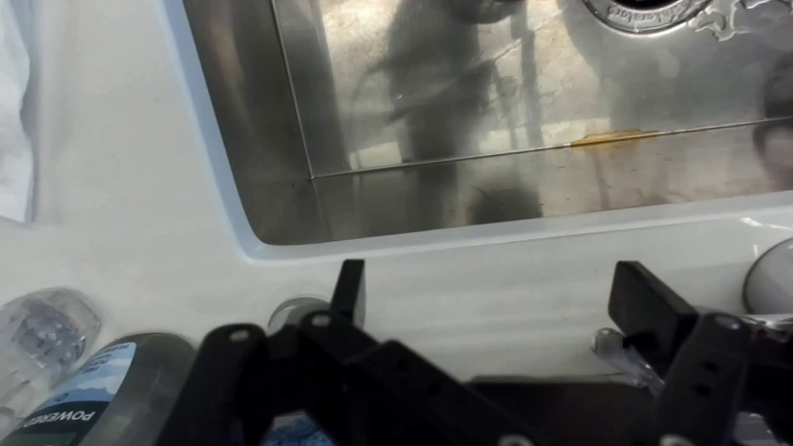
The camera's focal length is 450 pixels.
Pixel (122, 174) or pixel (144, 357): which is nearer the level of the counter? pixel (122, 174)
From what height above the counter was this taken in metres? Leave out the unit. 0.209
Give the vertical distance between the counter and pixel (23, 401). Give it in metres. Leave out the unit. 0.030
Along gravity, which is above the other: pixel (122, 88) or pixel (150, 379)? pixel (150, 379)
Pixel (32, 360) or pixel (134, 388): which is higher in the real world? pixel (134, 388)
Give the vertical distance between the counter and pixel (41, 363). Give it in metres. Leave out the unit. 0.017
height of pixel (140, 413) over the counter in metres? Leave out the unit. 0.054
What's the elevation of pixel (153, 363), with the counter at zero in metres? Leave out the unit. 0.025
